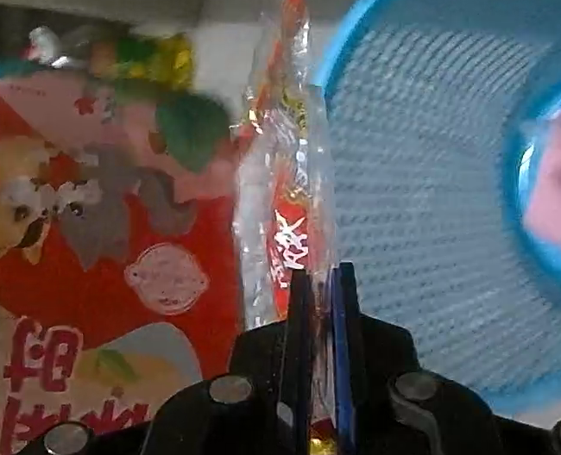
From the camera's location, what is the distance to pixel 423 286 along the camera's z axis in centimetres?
34.5

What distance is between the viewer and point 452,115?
15.08 inches

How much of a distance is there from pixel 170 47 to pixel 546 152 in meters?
0.848

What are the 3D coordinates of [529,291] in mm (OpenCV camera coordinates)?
(179, 51, 354)

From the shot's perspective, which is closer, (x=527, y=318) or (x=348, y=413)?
(x=348, y=413)

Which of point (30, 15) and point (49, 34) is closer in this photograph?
point (49, 34)

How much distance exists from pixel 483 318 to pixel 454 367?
0.061m

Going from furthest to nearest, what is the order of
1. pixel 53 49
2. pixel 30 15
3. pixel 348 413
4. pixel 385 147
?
pixel 30 15 → pixel 53 49 → pixel 385 147 → pixel 348 413

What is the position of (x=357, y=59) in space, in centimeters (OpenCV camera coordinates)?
(5.1, -11.1, 33.4)

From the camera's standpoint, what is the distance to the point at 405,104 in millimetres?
363

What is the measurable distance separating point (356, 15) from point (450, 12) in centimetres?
6.2

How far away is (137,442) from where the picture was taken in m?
0.078

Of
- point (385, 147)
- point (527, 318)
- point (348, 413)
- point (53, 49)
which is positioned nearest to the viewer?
point (348, 413)

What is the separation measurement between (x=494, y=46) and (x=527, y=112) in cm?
8.6

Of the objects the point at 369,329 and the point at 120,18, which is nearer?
the point at 369,329

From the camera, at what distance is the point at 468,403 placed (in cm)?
7.6

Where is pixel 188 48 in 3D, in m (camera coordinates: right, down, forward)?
(-0.197, -0.371, 1.058)

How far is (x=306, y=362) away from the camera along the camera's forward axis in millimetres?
95

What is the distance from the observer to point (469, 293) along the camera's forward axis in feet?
1.137

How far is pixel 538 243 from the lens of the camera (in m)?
0.397

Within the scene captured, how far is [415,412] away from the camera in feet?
0.248

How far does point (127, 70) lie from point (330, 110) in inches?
29.97

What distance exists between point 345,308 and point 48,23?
110.8 centimetres
